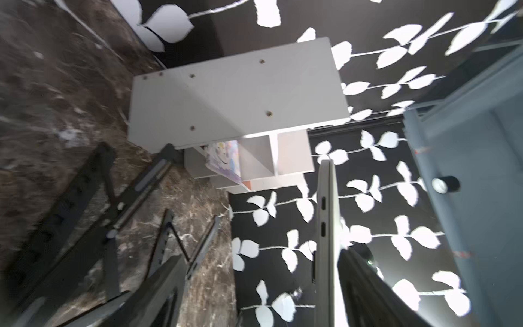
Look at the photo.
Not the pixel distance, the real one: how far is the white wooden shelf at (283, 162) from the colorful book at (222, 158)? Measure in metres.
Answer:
~0.251 metres.
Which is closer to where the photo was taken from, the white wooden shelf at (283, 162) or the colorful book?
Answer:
The colorful book.
